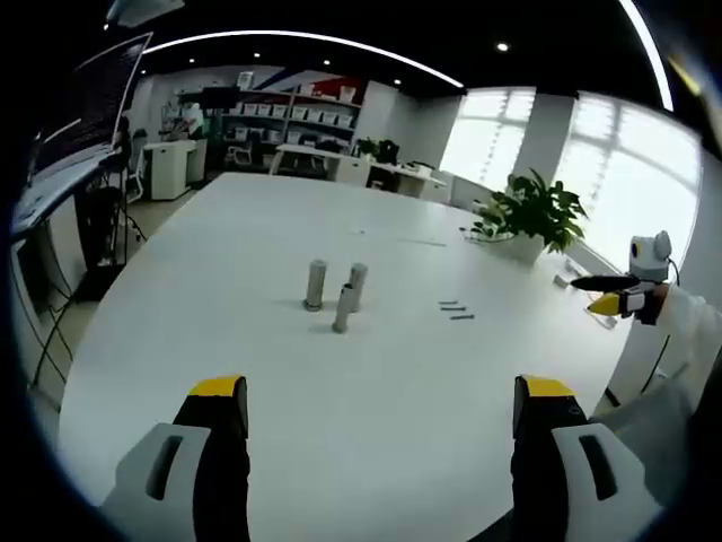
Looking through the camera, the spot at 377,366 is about 25 cm away.
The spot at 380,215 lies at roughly 75 cm from the camera.
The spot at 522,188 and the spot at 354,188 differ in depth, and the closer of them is the spot at 522,188.
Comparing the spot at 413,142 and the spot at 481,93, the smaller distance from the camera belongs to the spot at 481,93.
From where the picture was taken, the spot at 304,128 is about 452 cm away.
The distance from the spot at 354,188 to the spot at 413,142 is 496 cm.
